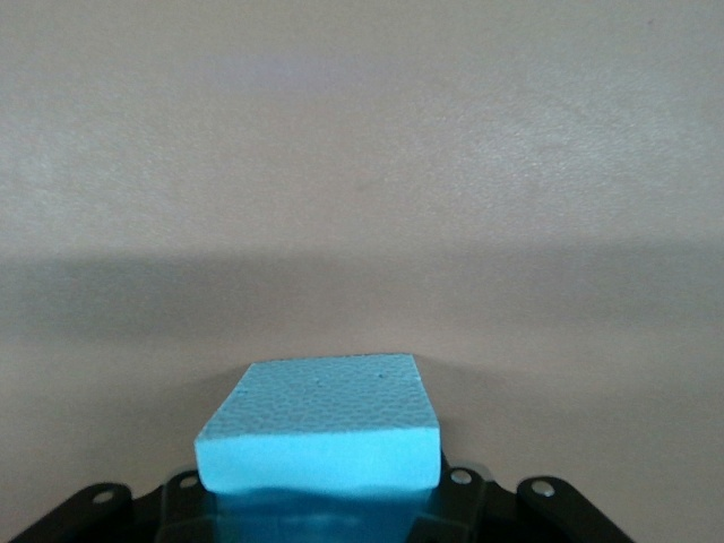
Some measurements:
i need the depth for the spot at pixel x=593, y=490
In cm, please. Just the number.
16.8

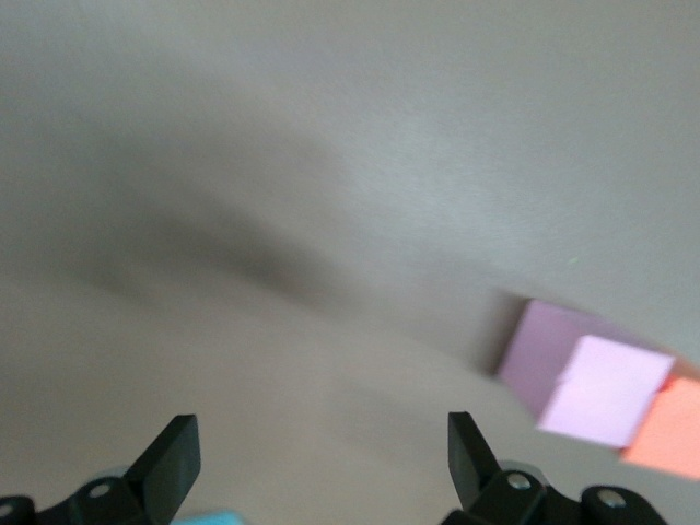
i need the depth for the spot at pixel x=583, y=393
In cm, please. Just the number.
24.4

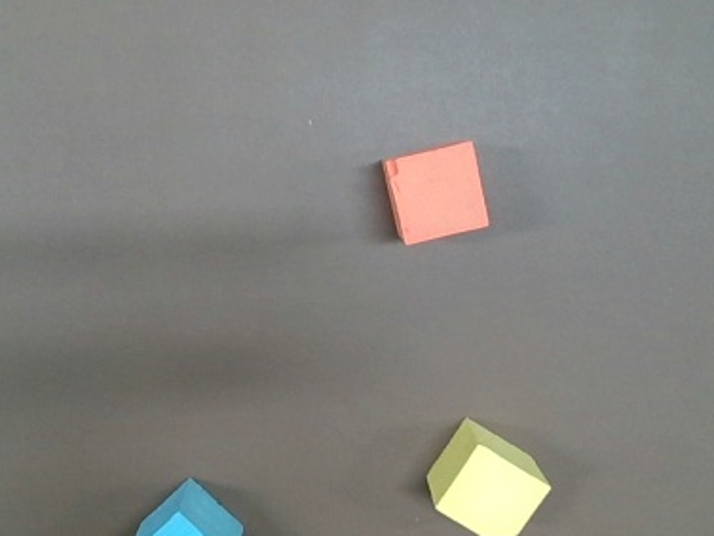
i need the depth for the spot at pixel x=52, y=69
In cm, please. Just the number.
54.0

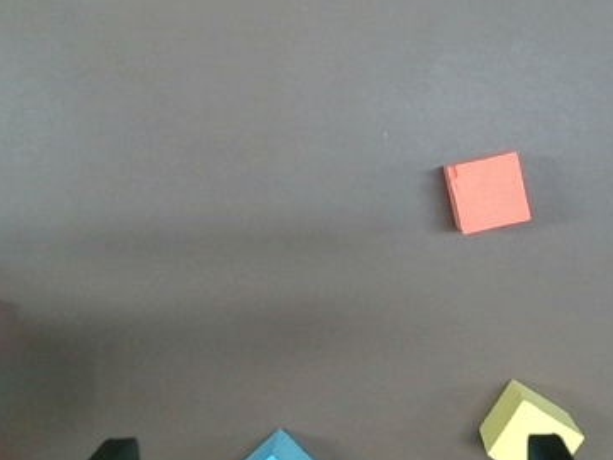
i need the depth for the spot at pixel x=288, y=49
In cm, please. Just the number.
60.9

